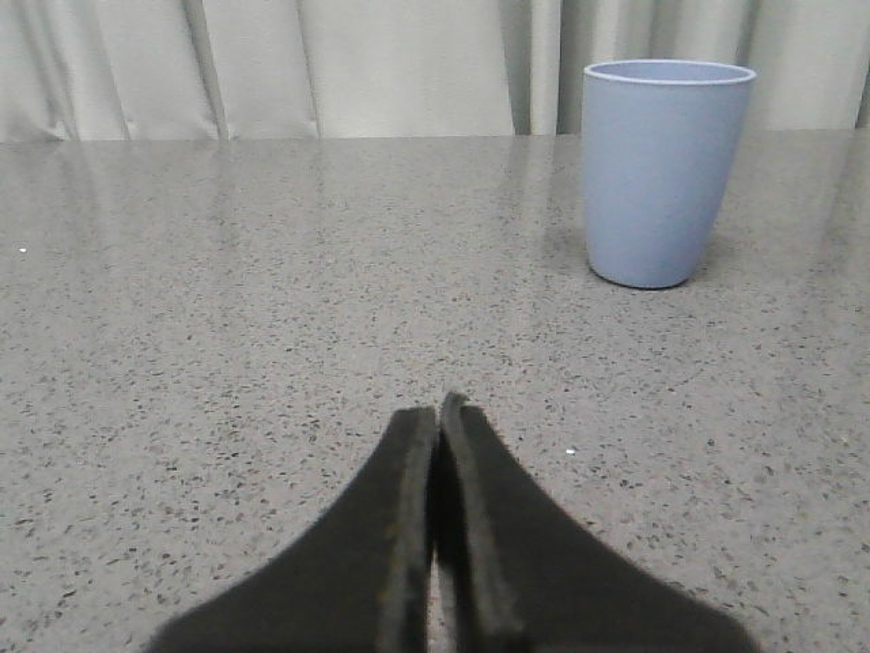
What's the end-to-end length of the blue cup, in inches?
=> 4.7 inches
